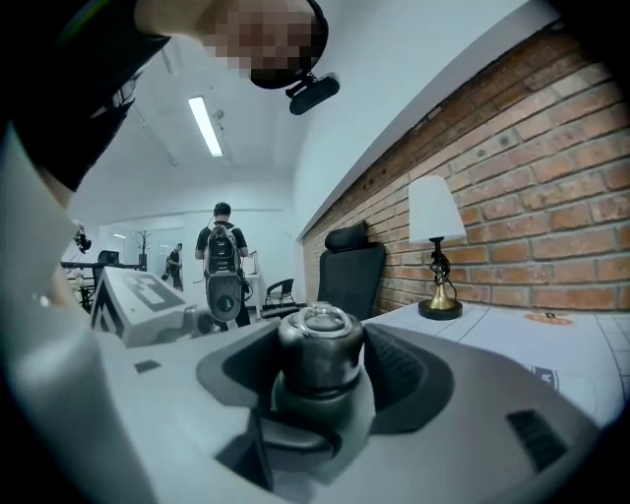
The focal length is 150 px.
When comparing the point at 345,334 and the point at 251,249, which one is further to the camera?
the point at 251,249

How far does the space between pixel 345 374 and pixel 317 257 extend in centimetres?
194.8

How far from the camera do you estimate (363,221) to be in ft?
2.72

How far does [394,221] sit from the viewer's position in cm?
66.9

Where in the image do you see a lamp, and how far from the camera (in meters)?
[437, 253], 0.348 meters

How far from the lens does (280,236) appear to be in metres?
3.12

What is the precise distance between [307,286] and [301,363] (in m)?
2.81

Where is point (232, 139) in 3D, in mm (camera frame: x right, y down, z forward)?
(-1630, -2035, 2150)

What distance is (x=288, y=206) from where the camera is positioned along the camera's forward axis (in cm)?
324.0

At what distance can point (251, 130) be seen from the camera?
2059mm

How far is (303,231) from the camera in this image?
7.681 feet

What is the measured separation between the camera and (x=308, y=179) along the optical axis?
175.3 centimetres

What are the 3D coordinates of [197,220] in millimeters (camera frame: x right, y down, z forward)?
(-2645, -582, 2620)

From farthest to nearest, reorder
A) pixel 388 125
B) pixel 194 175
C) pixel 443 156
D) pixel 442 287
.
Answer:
pixel 194 175 > pixel 388 125 > pixel 443 156 > pixel 442 287

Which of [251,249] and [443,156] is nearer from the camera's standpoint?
[443,156]

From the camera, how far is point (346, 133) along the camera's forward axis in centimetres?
77.0

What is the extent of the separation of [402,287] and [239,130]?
125.80 inches

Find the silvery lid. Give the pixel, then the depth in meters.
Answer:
(317, 355), 0.079 meters

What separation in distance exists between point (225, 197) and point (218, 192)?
0.763 feet
